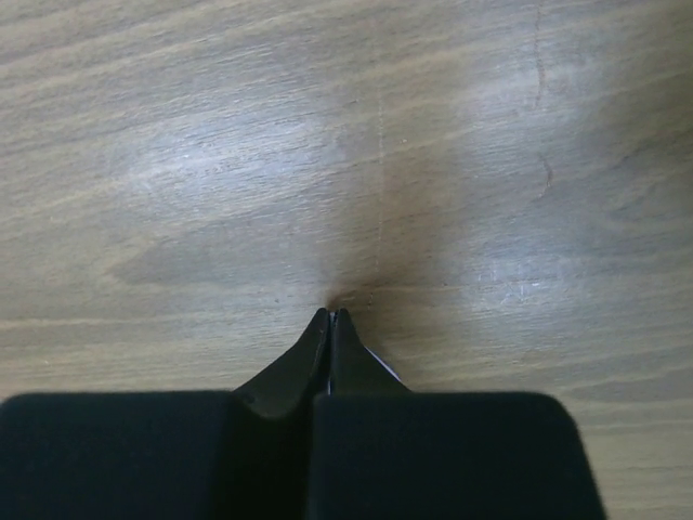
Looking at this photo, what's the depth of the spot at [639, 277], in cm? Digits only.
13.3
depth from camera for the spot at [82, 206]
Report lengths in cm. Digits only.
15.1
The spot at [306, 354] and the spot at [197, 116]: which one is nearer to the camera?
spot at [306, 354]
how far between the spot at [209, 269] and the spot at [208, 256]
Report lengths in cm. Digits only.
0.5
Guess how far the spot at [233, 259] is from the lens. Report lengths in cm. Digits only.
15.0
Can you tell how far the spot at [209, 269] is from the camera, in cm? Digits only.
15.3
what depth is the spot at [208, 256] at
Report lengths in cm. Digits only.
15.1
